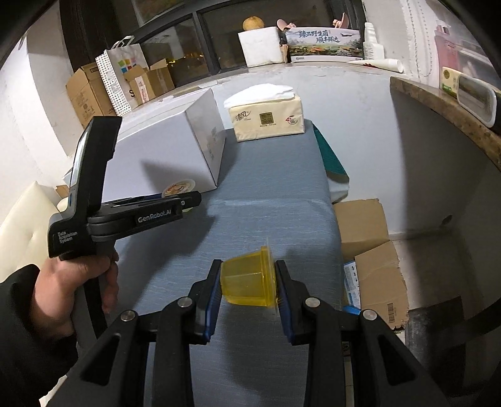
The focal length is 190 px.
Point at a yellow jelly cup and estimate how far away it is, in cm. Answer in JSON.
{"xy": [247, 281], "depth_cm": 10.3}
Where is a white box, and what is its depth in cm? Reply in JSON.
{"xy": [163, 150], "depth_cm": 21.7}
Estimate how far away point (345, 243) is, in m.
0.560
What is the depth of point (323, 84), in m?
0.367
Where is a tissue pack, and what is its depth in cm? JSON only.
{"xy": [266, 117], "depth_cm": 31.8}
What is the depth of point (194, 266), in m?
0.186
